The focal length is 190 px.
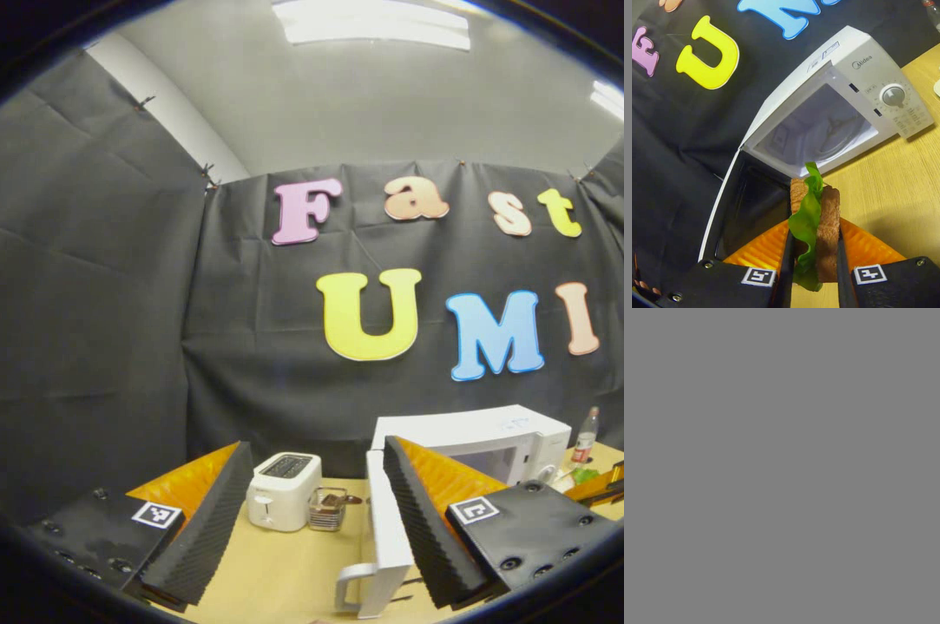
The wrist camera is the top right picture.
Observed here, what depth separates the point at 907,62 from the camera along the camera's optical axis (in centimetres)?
45.6

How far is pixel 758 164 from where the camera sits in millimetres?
459

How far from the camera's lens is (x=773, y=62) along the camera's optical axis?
22.95 inches

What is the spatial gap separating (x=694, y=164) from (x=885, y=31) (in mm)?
1264

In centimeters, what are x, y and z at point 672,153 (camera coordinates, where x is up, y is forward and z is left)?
(-0.5, 105.5, 75.9)

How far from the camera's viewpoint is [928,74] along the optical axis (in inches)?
13.96

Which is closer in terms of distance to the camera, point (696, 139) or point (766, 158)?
point (766, 158)

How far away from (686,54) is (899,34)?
0.84 metres

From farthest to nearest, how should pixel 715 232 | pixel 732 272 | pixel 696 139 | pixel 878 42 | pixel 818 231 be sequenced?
pixel 696 139, pixel 878 42, pixel 715 232, pixel 818 231, pixel 732 272

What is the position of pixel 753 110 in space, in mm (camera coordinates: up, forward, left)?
(206, 747, 140)

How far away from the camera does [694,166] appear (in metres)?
1.09

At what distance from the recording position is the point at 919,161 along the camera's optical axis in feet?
0.91

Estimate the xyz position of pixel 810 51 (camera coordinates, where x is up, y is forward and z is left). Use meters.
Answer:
(0.394, 0.529, -0.071)

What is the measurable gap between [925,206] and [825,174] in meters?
0.30

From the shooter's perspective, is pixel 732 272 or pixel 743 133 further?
pixel 743 133

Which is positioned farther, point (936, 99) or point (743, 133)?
point (743, 133)

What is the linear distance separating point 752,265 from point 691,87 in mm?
860

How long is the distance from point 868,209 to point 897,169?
106 millimetres

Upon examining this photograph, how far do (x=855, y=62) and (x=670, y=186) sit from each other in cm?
141.0

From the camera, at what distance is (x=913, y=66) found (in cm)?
42.8

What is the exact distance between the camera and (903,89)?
0.24m

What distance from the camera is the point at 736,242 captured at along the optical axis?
0.958 ft

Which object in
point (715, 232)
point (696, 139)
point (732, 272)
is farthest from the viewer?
point (696, 139)
